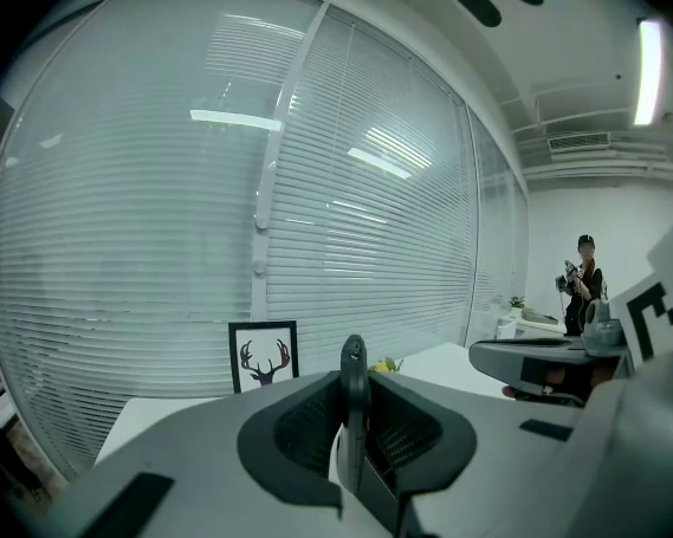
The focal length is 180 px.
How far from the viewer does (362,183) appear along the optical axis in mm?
527

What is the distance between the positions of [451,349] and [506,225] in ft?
4.38

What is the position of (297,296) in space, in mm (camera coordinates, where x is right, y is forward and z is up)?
(-102, 457, -70)

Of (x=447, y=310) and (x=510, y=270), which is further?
(x=510, y=270)

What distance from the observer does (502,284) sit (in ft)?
3.77

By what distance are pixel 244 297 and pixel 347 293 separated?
0.28 metres

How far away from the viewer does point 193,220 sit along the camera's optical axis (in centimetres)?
35.1

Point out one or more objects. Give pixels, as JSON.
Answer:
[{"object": "remote control", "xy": [351, 410]}, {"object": "person", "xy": [582, 283]}]

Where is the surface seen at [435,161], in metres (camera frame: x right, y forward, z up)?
(0.441, 0.683, 0.500)

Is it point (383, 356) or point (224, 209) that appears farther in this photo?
point (383, 356)

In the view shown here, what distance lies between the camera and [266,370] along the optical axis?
0.36 metres

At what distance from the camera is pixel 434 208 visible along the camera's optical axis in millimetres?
682

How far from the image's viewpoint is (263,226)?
15.45 inches

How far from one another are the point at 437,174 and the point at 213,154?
828 millimetres

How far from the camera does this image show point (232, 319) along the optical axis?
0.39 metres

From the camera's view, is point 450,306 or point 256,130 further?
point 450,306

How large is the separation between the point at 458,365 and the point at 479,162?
1271 millimetres

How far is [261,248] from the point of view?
39.6cm
